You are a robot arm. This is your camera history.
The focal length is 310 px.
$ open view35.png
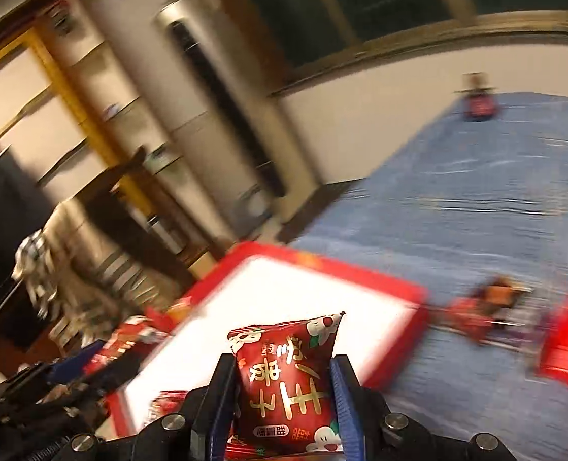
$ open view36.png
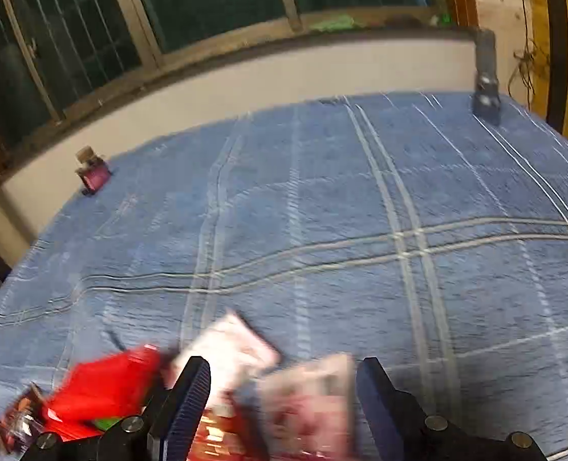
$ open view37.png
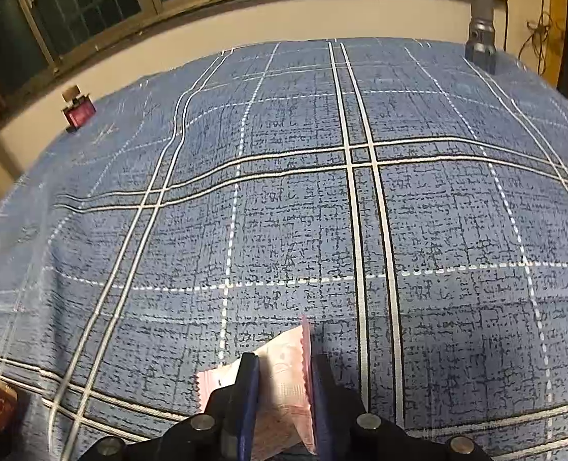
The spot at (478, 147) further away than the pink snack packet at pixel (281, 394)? Yes.
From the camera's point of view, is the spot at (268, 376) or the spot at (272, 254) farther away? The spot at (272, 254).
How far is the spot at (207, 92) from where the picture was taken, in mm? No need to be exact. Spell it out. Two hundred ninety-one millimetres.
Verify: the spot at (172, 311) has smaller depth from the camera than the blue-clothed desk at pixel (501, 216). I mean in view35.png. No.
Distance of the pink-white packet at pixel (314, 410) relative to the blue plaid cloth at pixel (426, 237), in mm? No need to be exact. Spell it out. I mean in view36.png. One hundred thirty-five millimetres.
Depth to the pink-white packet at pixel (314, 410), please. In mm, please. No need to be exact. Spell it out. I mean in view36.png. One hundred thirty-nine millimetres.
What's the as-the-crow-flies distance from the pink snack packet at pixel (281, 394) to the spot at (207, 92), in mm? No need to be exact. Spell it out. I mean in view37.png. Two hundred eighty-seven millimetres.
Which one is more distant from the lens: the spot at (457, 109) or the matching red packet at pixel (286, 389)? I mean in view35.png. The spot at (457, 109).
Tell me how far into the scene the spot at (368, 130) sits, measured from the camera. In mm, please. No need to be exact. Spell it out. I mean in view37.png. One hundred eighty-seven millimetres.
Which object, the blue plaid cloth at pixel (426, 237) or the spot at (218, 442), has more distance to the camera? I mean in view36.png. The blue plaid cloth at pixel (426, 237).
